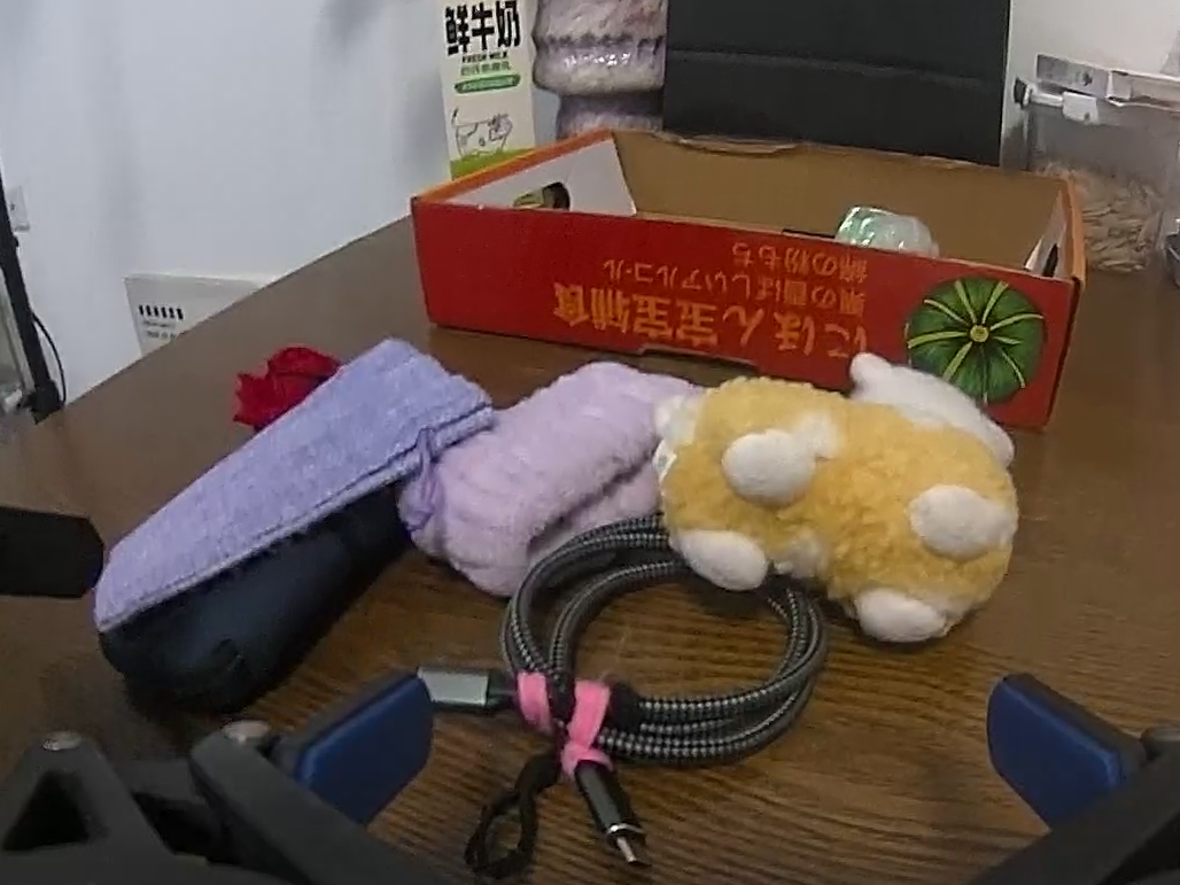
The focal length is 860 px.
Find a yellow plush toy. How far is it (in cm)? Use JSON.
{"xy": [878, 493], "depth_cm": 21.7}
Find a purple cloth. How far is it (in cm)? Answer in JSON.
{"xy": [387, 410], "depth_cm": 26.5}
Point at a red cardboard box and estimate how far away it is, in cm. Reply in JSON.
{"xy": [629, 243], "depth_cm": 37.3}
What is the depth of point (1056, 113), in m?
0.50
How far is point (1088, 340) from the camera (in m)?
0.44
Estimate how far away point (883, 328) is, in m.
0.35
